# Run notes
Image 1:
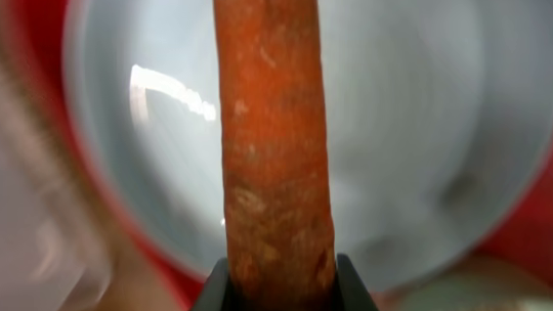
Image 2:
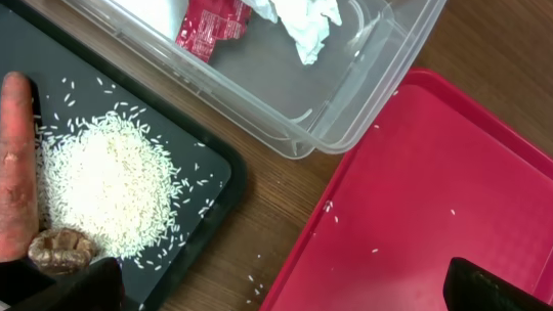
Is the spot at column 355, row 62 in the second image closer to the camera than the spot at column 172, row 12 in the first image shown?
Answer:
No.
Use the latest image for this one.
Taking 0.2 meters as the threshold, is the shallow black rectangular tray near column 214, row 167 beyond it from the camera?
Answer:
Yes.
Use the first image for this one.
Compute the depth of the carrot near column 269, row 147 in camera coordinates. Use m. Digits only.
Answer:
0.072
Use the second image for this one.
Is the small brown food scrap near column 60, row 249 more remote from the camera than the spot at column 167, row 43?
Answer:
Yes.
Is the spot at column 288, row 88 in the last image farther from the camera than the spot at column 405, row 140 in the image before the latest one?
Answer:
Yes.
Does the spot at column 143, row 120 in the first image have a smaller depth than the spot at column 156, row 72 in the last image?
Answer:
Yes.
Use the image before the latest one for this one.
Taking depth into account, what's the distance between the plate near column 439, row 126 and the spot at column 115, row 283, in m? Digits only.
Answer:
0.195
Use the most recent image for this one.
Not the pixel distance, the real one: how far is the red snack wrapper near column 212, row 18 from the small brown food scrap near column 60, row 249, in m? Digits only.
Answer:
0.221
